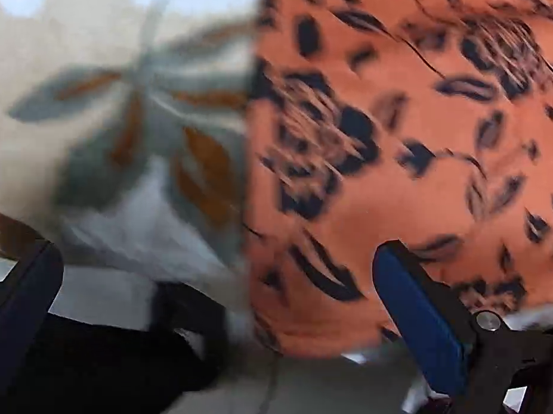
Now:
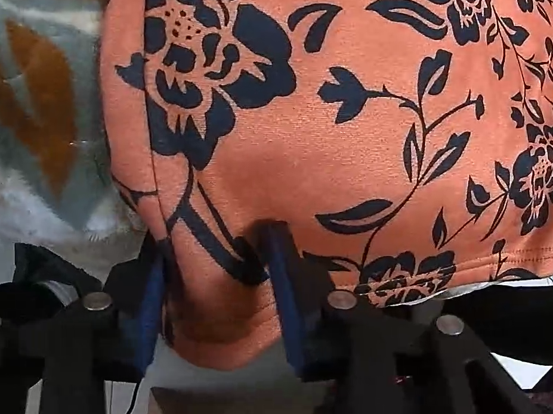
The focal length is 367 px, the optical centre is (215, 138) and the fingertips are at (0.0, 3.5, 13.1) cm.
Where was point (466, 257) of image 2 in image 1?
[533, 280]
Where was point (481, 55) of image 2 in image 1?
[532, 106]
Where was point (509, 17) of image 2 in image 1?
out of view
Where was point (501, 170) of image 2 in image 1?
out of view
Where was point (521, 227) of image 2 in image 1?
out of view
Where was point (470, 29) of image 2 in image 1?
[521, 85]
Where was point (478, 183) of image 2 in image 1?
[536, 216]
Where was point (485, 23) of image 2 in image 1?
[535, 75]
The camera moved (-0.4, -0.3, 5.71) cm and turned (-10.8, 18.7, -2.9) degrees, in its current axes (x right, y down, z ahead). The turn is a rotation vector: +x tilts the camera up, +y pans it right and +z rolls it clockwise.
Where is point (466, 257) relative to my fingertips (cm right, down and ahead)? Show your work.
Same point in image 1: (533, 280)
Lens distortion: too large to triangulate
Estimated depth ≈ 15.6 cm
Right of the camera ≈ 13.5 cm
Down from the camera ≈ 6.4 cm
From the fingertips = (right, down, depth) - fingertips = (13.5, 6.4, 15.6) - (0.0, 3.5, 13.1) = (13.5, 2.9, 2.5) cm
Is that point where the fingertips would close? no
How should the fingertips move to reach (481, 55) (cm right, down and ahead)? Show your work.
Same point in image 1: (532, 106)
Lens distortion: too large to triangulate
Estimated depth ≈ 15.1 cm
Right of the camera ≈ 13.9 cm
Down from the camera ≈ -4.3 cm
From the fingertips = (right, down, depth) - fingertips = (13.9, -4.3, 15.1) - (0.0, 3.5, 13.1) = (13.9, -7.8, 2.0) cm
Is that point where the fingertips would close? no
